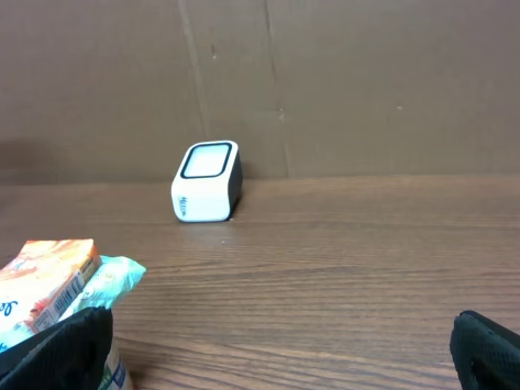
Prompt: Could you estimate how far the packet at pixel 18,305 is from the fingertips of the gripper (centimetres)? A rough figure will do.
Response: The fingertips are 19 cm from the packet at pixel 18,305.

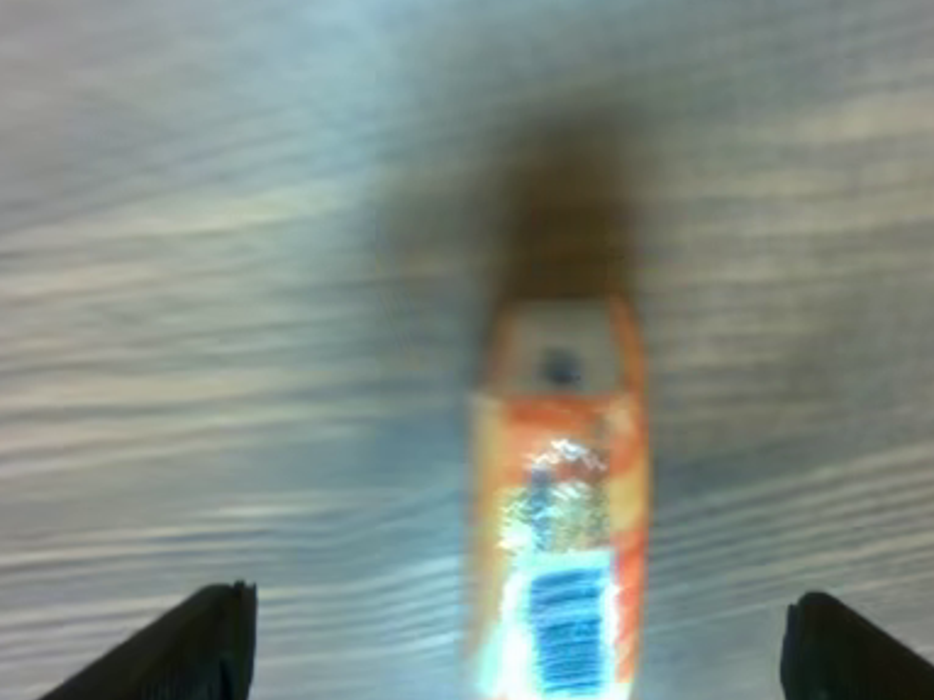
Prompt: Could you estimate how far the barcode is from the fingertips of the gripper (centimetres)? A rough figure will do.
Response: The fingertips are 3 cm from the barcode.

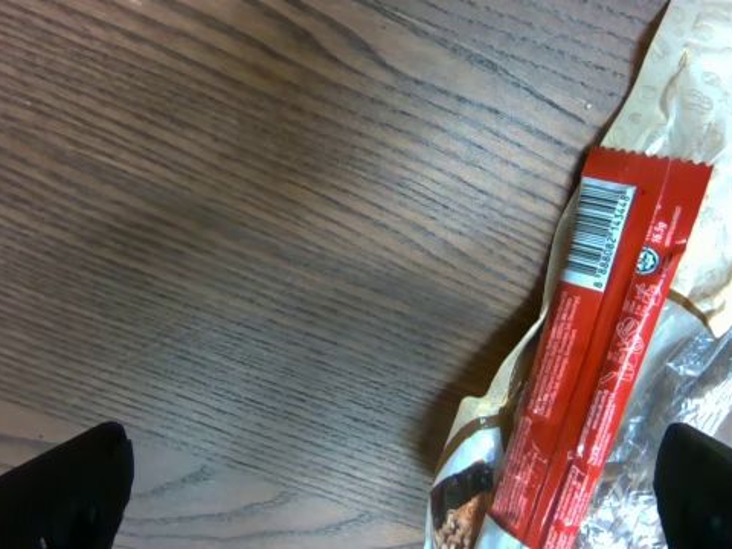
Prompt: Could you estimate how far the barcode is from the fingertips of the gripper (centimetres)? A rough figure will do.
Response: The fingertips are 10 cm from the barcode.

